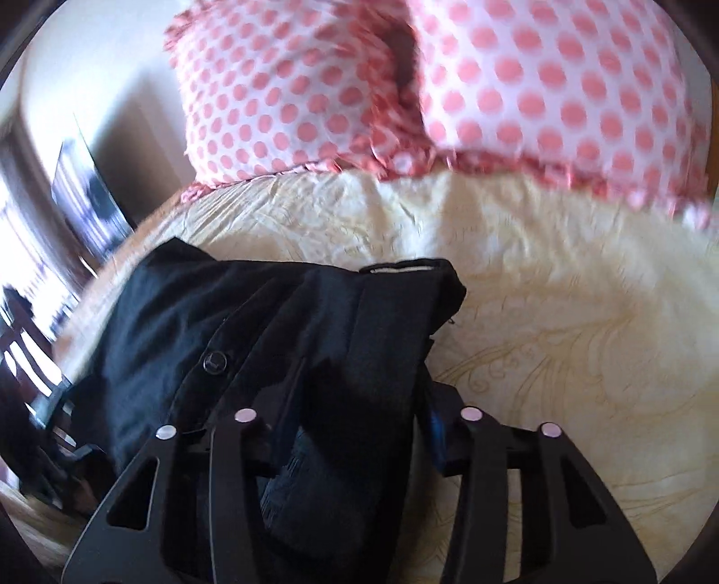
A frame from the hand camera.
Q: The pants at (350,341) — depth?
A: 12.1 centimetres
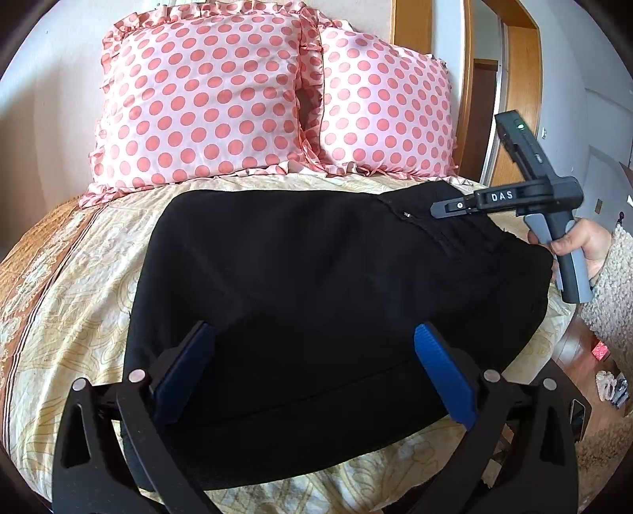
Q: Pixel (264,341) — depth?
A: 11.1 centimetres
